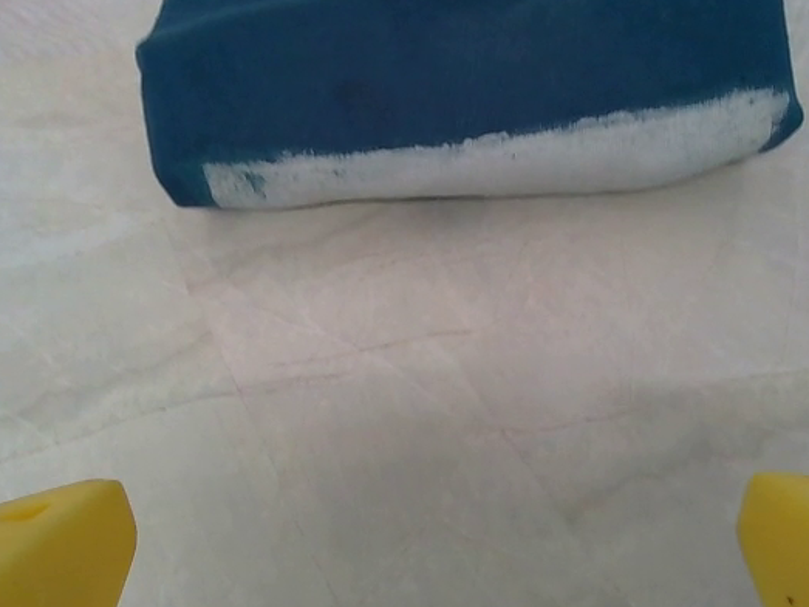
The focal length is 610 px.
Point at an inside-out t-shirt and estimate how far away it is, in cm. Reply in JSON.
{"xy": [463, 61], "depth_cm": 18.4}
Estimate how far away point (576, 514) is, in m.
0.147
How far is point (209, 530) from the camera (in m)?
0.153
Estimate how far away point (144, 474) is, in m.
0.163
